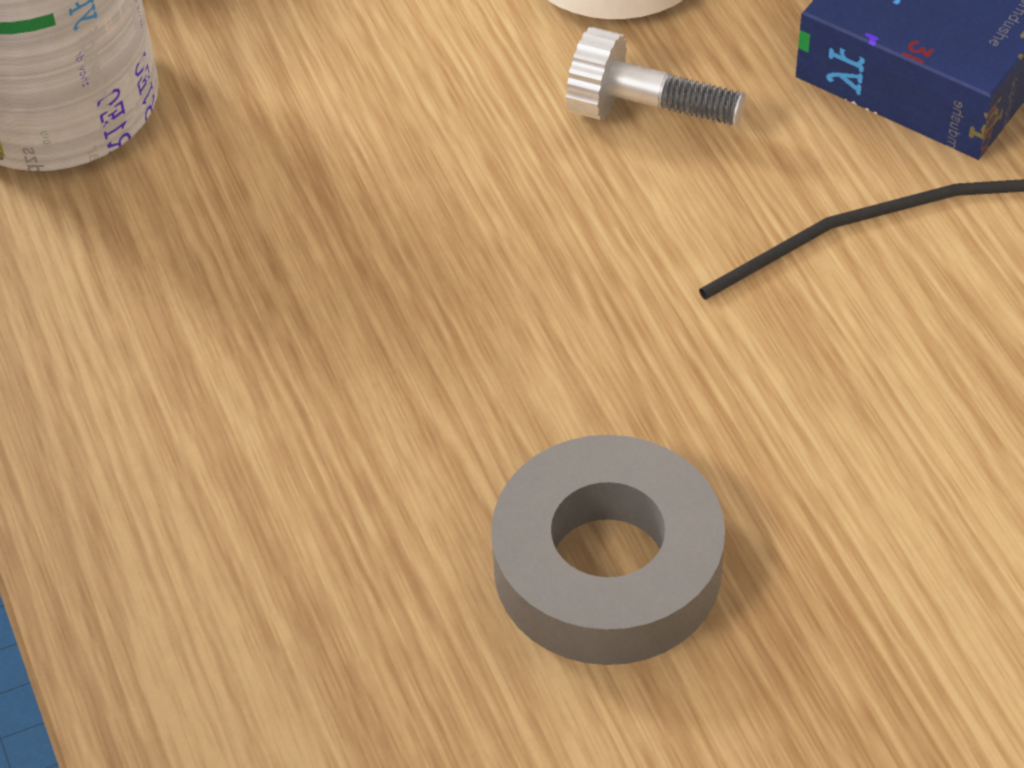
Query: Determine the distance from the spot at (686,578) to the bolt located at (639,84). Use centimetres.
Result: 19.0 cm
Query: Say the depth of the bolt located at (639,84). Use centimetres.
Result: 76.4 cm
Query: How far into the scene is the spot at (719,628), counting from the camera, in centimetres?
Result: 66.0 cm
